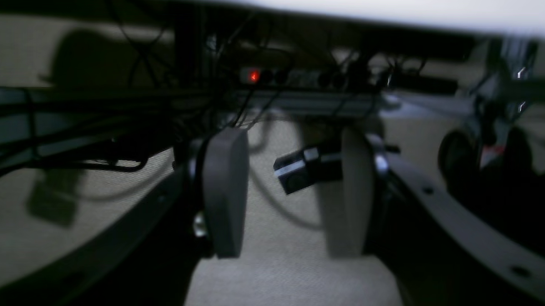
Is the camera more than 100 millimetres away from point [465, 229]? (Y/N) N
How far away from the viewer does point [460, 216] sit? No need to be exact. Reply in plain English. 65 millimetres, roughly.
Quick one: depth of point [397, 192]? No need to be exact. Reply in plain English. Close to 80 millimetres.
